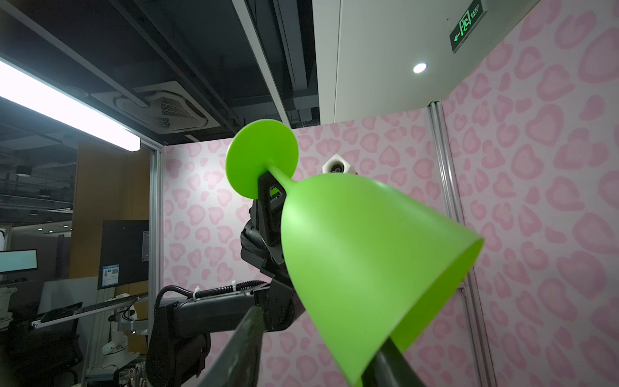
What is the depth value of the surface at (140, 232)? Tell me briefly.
About 87.5 centimeters from the camera.

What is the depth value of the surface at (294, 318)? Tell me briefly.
About 31.4 centimeters from the camera.

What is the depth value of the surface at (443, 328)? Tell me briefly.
About 67.7 centimeters from the camera.

